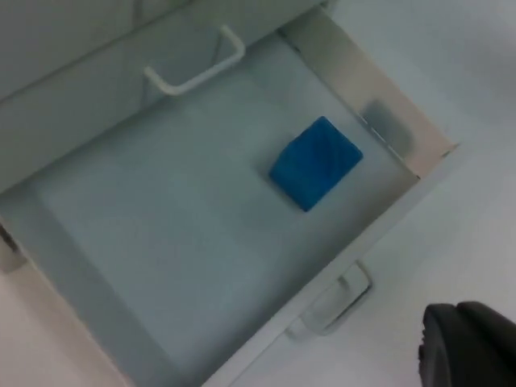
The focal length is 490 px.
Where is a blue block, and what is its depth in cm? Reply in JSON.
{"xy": [321, 156], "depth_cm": 41.2}
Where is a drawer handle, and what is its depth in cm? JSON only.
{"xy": [172, 90], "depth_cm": 32.4}
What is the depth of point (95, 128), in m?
0.327
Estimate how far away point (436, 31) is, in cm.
56.4
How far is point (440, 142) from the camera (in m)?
0.426
